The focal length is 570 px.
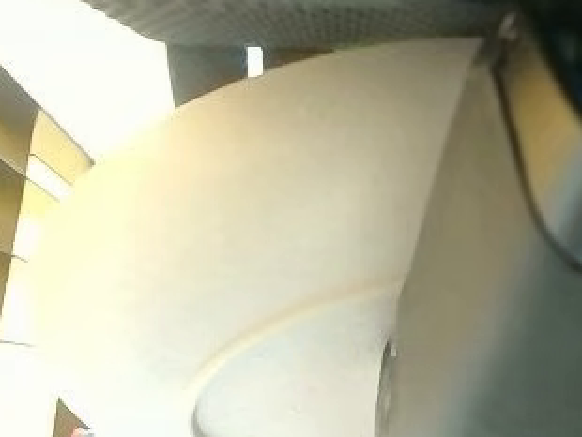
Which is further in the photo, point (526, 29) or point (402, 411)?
point (402, 411)

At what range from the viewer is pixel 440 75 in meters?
0.073

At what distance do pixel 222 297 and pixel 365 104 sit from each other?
0.039m

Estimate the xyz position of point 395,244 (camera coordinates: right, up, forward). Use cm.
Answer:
(1.5, -0.4, 8.2)

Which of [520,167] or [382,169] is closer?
[520,167]

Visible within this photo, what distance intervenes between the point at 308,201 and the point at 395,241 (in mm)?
14

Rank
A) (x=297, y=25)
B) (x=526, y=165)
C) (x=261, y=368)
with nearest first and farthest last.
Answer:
(x=526, y=165) → (x=297, y=25) → (x=261, y=368)

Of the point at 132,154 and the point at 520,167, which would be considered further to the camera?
the point at 132,154

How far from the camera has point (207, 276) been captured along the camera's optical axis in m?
0.094

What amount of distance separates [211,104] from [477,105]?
0.043m

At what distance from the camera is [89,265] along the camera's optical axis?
98 mm

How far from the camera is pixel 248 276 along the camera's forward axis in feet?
0.304

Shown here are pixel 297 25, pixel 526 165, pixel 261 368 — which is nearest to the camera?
pixel 526 165

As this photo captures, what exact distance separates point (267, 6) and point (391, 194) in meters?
0.030

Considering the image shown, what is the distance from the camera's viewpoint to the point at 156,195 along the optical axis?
9.1 cm

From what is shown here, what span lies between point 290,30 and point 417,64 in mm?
18

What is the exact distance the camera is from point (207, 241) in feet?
0.300

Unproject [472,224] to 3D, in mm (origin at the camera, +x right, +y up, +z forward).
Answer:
(20, -1, 60)

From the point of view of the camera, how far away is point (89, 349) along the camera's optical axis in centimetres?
10.3

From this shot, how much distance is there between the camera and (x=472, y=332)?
61 mm

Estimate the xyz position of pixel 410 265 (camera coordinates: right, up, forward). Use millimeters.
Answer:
(17, -7, 81)

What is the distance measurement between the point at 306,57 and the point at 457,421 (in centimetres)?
5.4

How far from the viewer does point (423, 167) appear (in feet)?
0.248
